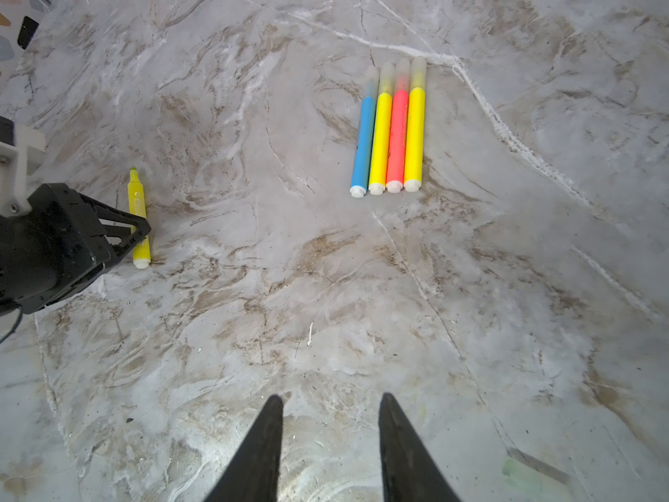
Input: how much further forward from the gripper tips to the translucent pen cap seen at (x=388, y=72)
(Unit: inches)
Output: Roughly 10.9 in.
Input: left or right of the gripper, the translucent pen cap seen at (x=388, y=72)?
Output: Hmm, right.
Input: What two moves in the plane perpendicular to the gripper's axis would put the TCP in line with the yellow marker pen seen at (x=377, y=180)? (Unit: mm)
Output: Move 46 mm to the right and 23 mm up.
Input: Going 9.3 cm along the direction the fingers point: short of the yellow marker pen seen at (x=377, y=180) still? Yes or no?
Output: yes
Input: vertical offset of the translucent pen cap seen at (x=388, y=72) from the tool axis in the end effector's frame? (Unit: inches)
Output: Shift 4.3 in up.
